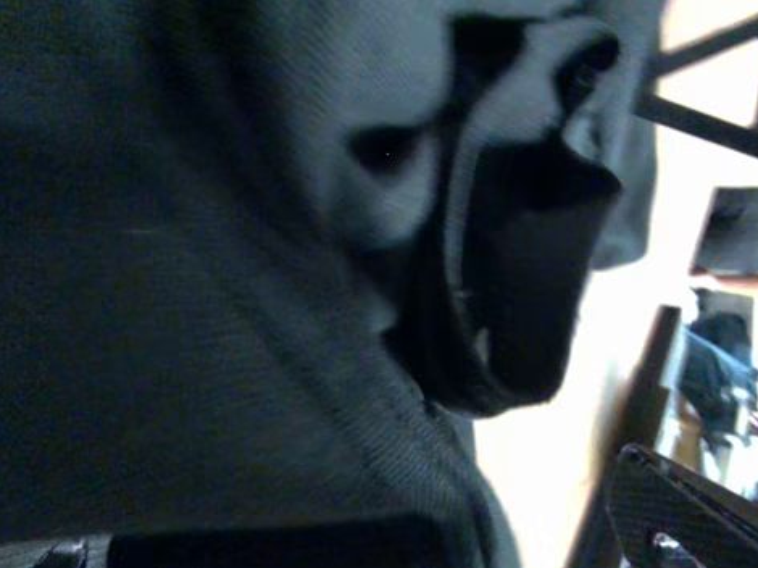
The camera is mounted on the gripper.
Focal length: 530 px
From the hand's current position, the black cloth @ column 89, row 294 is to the left.
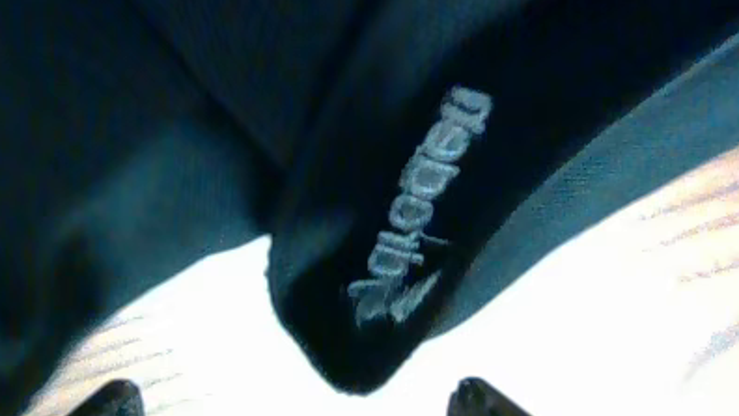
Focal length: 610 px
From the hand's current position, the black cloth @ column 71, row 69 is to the left.
